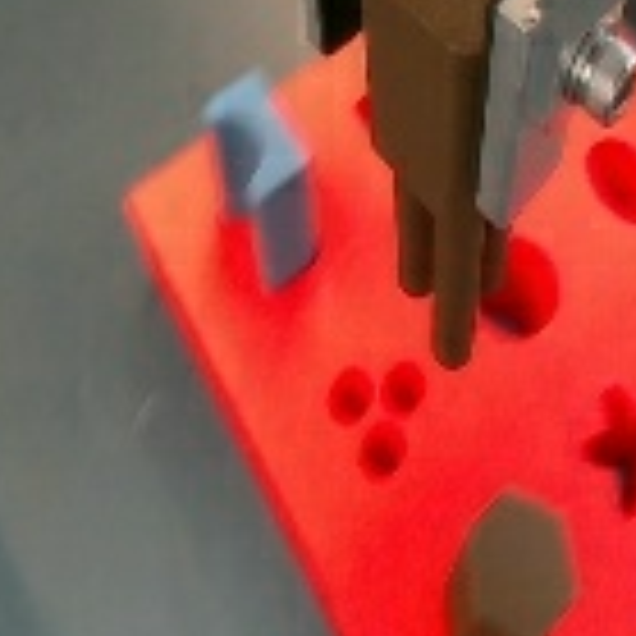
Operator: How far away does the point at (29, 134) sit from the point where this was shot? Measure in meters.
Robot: 0.386
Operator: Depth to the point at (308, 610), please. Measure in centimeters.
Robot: 29.9
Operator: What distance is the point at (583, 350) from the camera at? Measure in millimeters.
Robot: 277
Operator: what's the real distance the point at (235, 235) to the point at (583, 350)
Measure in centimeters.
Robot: 14.6
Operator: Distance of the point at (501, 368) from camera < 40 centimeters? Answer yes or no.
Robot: yes
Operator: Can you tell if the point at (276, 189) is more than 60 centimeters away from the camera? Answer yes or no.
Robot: no
